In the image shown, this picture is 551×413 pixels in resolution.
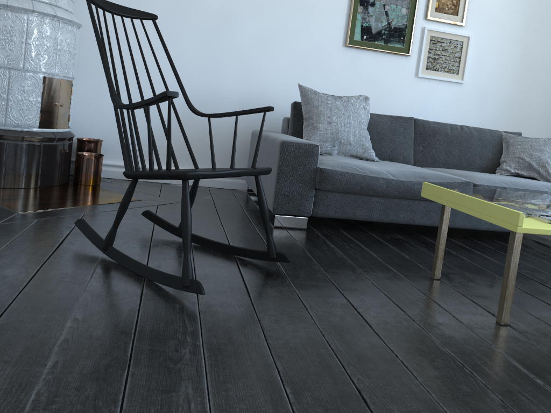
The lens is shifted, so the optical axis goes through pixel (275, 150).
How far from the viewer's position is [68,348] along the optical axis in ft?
3.68

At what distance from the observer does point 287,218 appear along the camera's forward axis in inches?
102

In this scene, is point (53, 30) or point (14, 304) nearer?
point (14, 304)

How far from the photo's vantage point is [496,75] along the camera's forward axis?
405 centimetres

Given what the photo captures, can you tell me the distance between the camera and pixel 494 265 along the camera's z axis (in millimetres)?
2372

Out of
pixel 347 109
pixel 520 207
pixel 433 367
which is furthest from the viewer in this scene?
pixel 520 207

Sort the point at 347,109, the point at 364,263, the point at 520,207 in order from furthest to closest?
1. the point at 520,207
2. the point at 347,109
3. the point at 364,263

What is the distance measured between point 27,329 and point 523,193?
6.30m

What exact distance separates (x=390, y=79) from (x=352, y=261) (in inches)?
83.2

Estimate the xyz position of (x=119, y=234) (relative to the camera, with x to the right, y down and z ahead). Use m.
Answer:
(-0.69, 0.37, 2.09)

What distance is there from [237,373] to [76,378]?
35 cm

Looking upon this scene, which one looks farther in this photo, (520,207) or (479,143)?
(520,207)

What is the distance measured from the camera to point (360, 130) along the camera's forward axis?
311 cm

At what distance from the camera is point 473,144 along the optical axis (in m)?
3.58

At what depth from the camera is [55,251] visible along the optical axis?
69.8 inches

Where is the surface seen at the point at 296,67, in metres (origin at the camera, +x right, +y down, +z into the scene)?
(0.16, -0.64, 3.68)

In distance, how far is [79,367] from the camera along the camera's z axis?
105cm

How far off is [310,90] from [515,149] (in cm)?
163

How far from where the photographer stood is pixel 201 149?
360cm

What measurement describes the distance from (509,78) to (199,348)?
149 inches

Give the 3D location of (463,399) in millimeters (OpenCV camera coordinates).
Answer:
(440, 586, 1112)

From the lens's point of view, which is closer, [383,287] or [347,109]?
[383,287]

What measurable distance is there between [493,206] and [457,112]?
2582 mm
